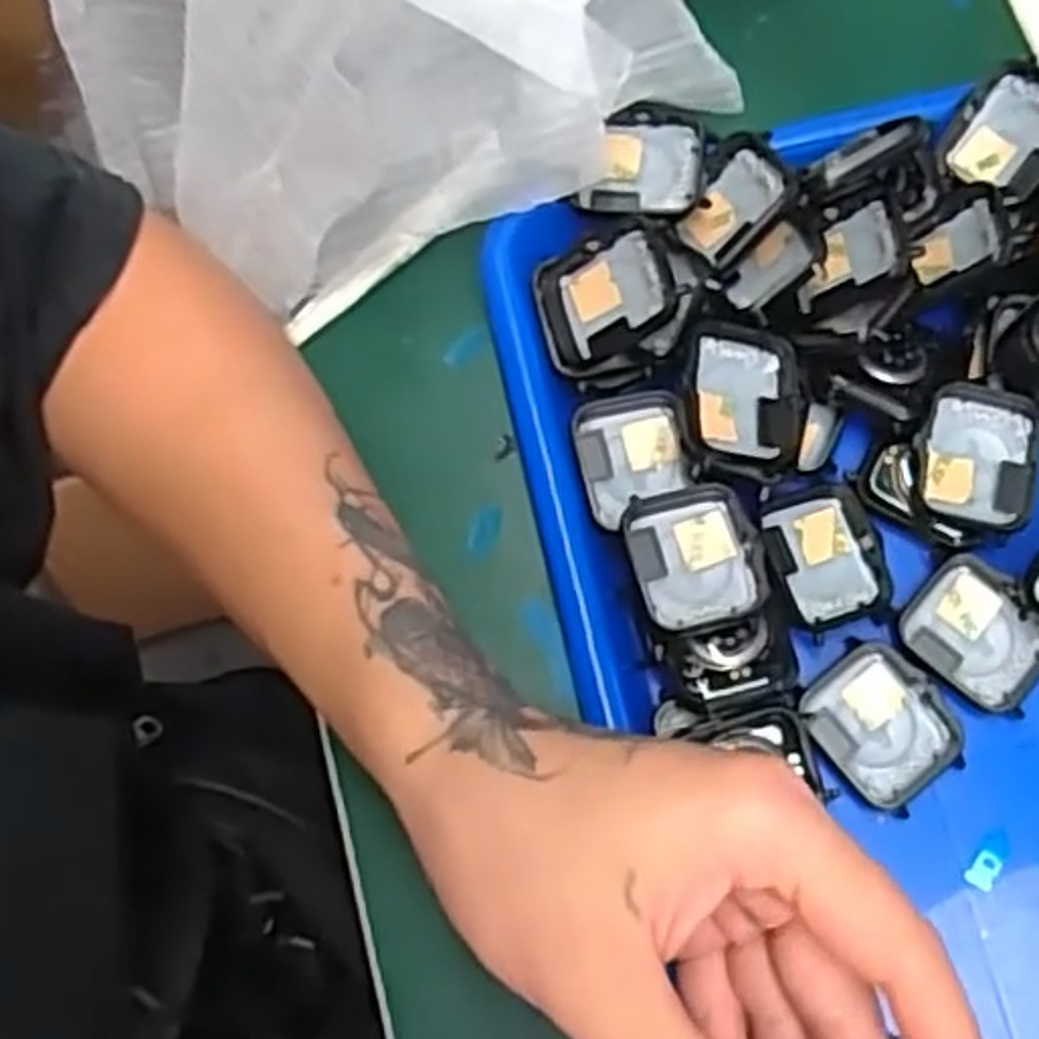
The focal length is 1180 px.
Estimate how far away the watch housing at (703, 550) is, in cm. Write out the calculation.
Opposite edges: (675, 490), (718, 627)
Real size ≈ 4.3 cm
Apparent size = √((718 - 675)² + (627 - 490)²) = 144 px
Distance from the camera = focal length · real size / apparent size = 1180 · 4.3 / 144 = 35.2 cm
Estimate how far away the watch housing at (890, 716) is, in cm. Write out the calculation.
Opposite edges: (829, 666), (931, 784)
Real size ≈ 4.6 cm
Apparent size = √((931 - 829)² + (784 - 666)²) = 156 px
Distance from the camera = focal length · real size / apparent size = 1180 · 4.6 / 156 = 34.8 cm
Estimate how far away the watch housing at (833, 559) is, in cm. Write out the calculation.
Opposite edges: (803, 489), (847, 622)
Real size ≈ 4.3 cm
Apparent size = √((847 - 803)² + (622 - 489)²) = 140 px
Distance from the camera = focal length · real size / apparent size = 1180 · 4.3 / 140 = 36.2 cm
